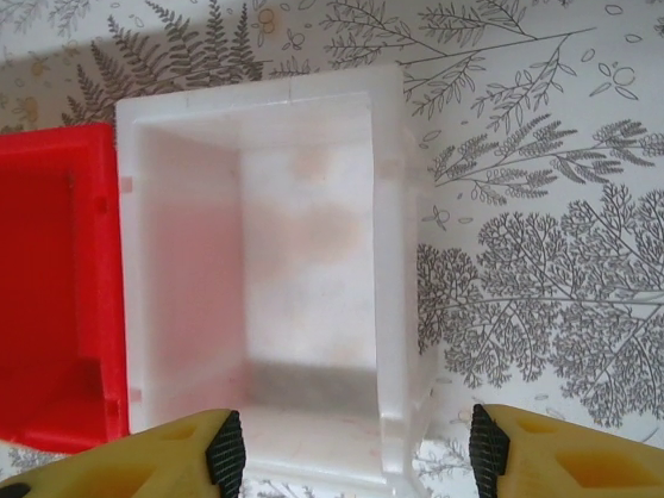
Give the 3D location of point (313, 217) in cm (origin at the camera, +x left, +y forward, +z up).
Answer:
(1.0, 24.9, 1.7)

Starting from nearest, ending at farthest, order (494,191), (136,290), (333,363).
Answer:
(136,290) < (494,191) < (333,363)

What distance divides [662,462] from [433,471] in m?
0.190

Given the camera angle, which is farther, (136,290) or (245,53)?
(245,53)

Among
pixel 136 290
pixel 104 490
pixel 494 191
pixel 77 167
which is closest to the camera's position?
pixel 104 490

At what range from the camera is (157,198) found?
7.99 inches

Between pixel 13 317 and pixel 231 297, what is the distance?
13.2cm

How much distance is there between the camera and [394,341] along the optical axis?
0.519 feet

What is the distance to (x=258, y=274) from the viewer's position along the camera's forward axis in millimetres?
262

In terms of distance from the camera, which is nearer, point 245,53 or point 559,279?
point 559,279

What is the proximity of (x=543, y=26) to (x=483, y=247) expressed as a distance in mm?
103

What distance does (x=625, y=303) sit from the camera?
0.653ft

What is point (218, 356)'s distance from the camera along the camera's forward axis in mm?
240

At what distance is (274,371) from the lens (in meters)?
0.261

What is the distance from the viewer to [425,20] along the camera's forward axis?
0.735 feet

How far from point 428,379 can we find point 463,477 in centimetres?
5.2

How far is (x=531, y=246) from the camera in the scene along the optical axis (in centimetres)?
21.2

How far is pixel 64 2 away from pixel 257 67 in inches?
5.94

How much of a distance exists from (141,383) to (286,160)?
0.428 feet

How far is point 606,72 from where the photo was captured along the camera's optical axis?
0.648ft

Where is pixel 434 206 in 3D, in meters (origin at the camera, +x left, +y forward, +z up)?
(-0.051, 0.227, 0.021)

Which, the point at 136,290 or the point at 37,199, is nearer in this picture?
the point at 136,290

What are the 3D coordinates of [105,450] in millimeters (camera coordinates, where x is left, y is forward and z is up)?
(35, 73, -31)
